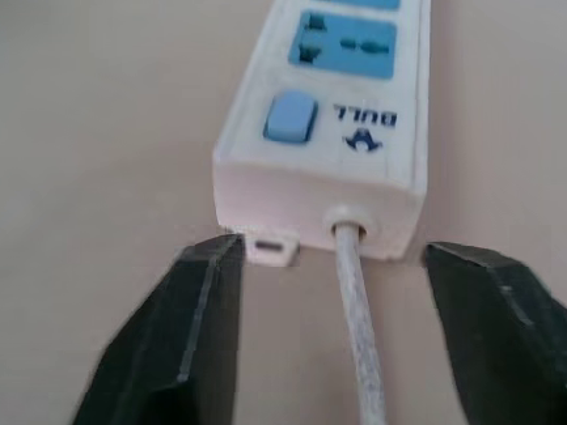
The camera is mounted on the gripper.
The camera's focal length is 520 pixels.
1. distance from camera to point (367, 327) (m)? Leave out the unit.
0.140
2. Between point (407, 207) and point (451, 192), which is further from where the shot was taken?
point (451, 192)
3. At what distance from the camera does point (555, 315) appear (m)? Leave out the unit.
0.069
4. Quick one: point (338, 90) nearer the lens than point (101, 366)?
No.
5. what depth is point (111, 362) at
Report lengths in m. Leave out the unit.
0.065
